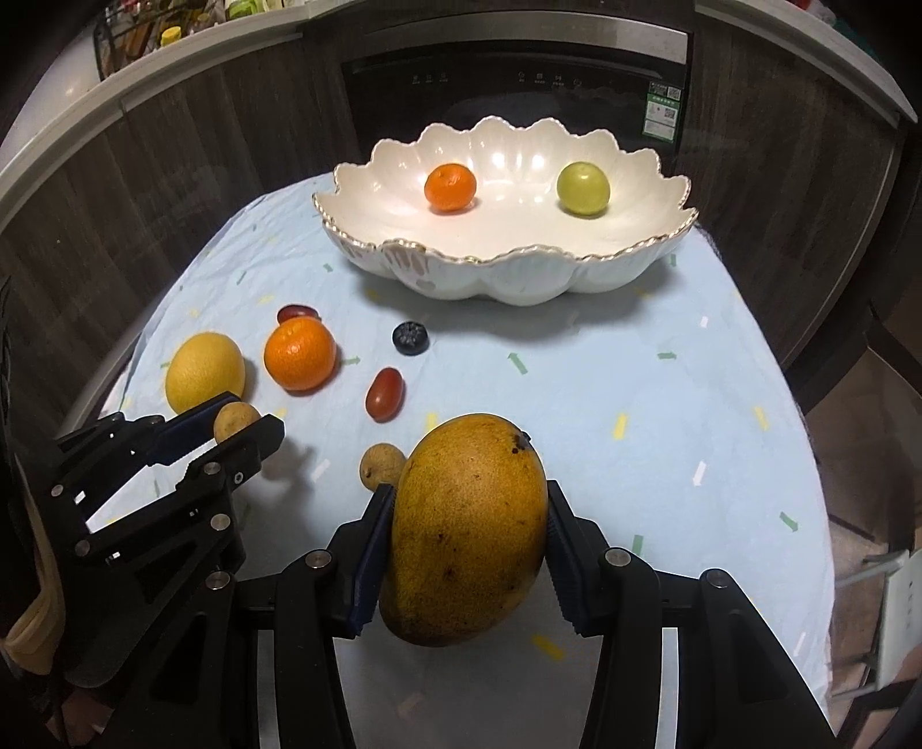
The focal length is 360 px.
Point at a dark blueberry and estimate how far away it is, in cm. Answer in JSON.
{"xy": [411, 339], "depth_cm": 20.3}
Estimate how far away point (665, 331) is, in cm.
19.7
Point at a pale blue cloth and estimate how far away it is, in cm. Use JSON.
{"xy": [670, 352], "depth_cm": 18.8}
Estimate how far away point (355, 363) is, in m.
0.209
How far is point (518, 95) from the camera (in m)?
0.377
